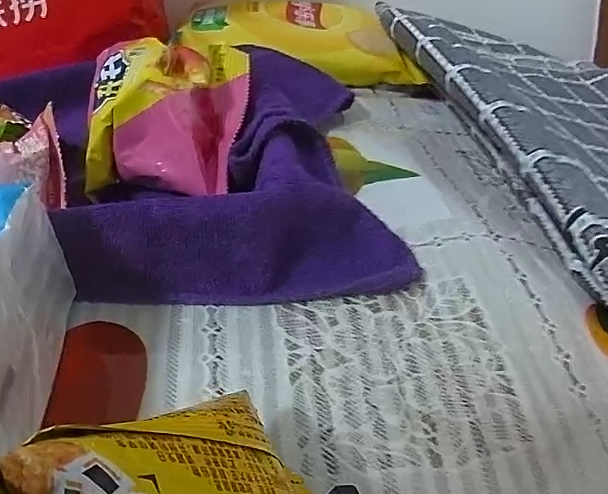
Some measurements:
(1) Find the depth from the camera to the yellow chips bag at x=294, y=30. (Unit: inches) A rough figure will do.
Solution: 14
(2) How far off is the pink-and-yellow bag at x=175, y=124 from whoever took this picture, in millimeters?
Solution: 217
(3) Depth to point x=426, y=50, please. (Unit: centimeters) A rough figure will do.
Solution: 31
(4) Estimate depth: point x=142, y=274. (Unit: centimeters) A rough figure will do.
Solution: 18
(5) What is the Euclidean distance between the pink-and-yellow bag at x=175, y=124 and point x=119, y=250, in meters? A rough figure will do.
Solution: 0.07
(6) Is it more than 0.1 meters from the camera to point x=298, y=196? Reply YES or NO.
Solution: YES.
